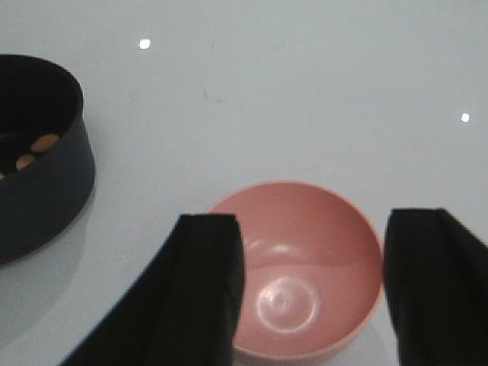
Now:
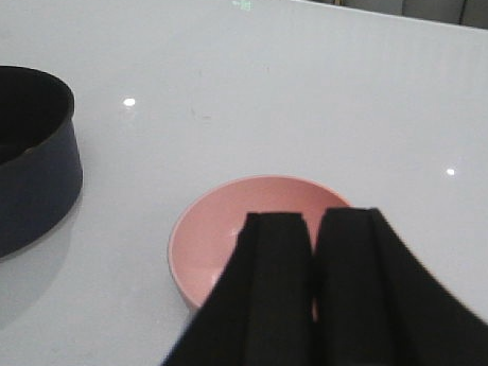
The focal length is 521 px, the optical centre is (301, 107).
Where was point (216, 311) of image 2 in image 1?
on the gripper
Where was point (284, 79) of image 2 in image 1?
[299, 54]
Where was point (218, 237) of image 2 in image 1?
hidden
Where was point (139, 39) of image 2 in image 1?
[149, 7]
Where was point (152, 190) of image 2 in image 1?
[164, 184]
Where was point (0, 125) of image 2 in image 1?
[9, 113]
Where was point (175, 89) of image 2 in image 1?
[187, 66]
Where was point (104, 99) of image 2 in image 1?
[114, 77]
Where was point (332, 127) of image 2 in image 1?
[348, 112]
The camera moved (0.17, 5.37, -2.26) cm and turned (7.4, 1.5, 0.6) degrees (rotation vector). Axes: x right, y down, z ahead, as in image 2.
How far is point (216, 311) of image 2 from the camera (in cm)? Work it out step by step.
Same point in image 1: it moves with the camera, so can't triangulate
Estimated depth ≈ 8.0 cm
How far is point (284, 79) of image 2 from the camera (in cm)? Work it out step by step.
Same point in image 1: (299, 54)
Lens distortion: small
Corrected for the turn = (299, 54) rotated by (-7.4, -1.5, -0.6) degrees = (285, 122)
Shift in y = 122 - 79 = 43 px
Pixels from centre = 122 - 107 = 15 px
Depth = (focal length · move down - pixels from centre · move ahead) / shift = (521 · 5.37 - 15 · (-2.26)) / 43 = (2797.77 - (-33.9)) / 43 = 2831.67 / 43 = 65.9 cm
